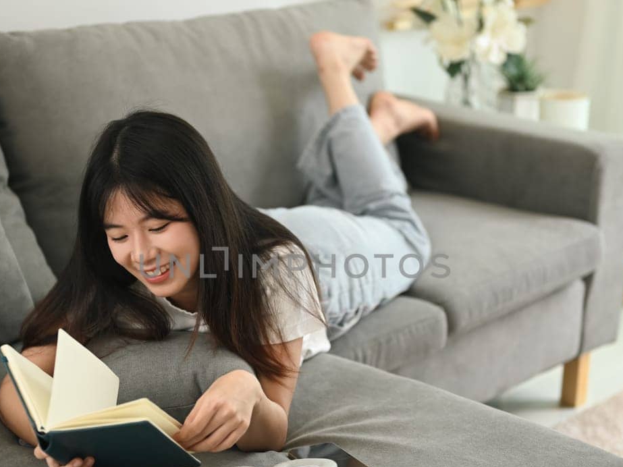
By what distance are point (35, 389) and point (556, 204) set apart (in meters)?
1.58

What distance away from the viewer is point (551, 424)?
8.21 ft

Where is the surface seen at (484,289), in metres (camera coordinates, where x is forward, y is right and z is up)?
(2.19, 0.36, -0.12)

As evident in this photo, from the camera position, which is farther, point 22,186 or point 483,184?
point 483,184

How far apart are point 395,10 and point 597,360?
1.23 m

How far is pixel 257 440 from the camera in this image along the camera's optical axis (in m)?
1.50

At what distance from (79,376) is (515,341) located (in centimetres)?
127

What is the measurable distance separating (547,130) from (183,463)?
1.58 metres

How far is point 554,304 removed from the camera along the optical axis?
8.01 feet

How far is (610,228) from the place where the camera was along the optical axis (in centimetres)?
254

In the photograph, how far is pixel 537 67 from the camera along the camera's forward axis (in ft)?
12.7

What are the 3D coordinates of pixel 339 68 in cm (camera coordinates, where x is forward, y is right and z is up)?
(245, 6, 38)

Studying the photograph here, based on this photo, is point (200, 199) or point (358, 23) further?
point (358, 23)

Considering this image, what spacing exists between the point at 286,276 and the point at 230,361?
0.17 metres

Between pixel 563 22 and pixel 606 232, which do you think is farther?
pixel 563 22

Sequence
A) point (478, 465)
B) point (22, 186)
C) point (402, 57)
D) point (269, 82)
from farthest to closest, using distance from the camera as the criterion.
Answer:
point (402, 57) > point (269, 82) > point (22, 186) > point (478, 465)

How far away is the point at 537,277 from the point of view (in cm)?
231

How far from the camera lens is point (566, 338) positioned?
2.51 metres

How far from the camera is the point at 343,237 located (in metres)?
2.11

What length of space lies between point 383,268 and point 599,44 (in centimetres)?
185

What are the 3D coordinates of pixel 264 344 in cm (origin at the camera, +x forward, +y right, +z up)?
(158, -7, -16)

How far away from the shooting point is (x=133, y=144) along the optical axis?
151cm

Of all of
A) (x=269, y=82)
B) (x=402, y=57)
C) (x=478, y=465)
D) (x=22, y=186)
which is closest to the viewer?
(x=478, y=465)
